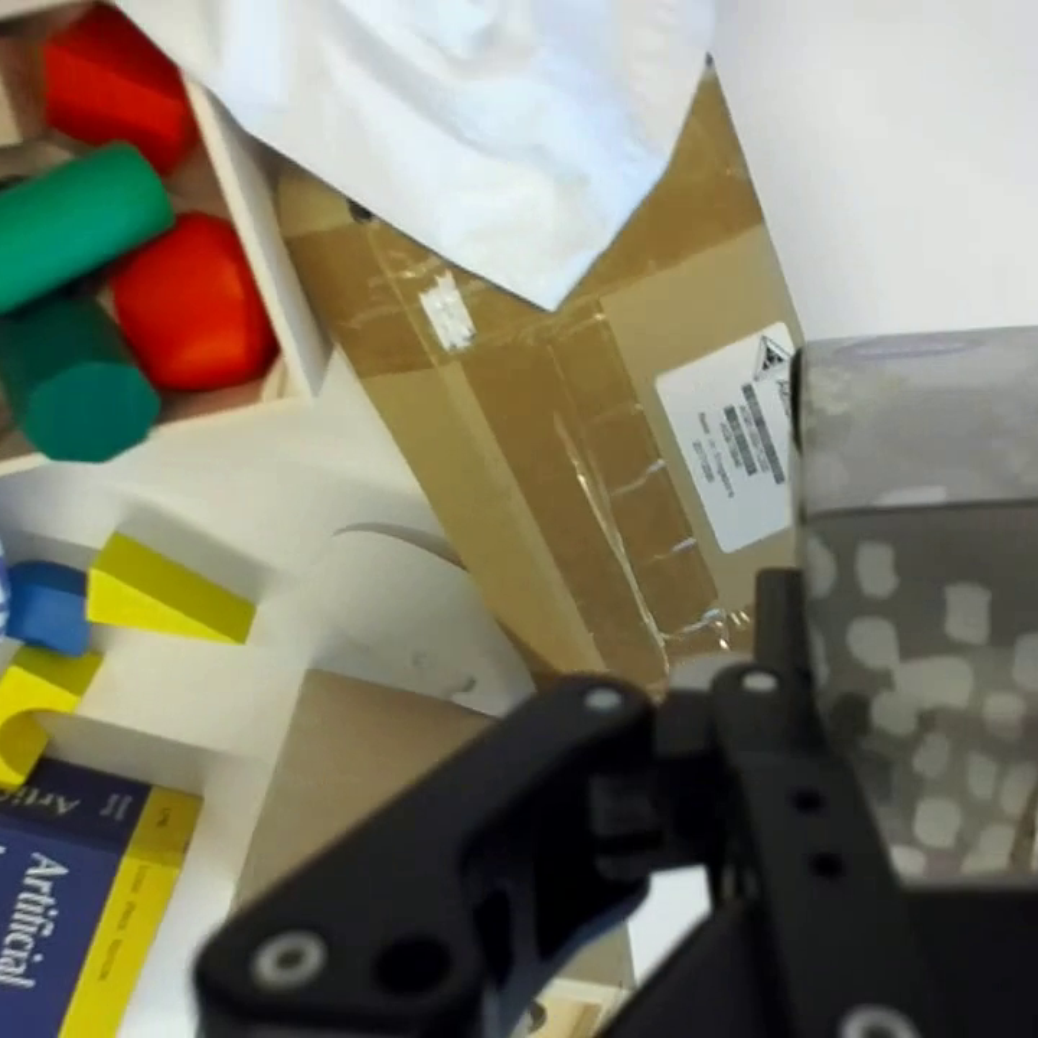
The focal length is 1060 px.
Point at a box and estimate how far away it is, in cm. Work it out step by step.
Position in the image: (590, 420)
Opposite edges: (403, 451), (795, 324)
Span in pixels = sqrt((795 - 403)^2 + (451 - 324)^2) = 412 px
Physical span: about 14.6 cm
Depth = focal length * physical span / span in pixels = 1060 * 14.6 / 412 = 37.6 cm
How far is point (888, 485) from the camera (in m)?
0.123
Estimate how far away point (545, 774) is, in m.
0.108
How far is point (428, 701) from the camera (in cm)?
45.4
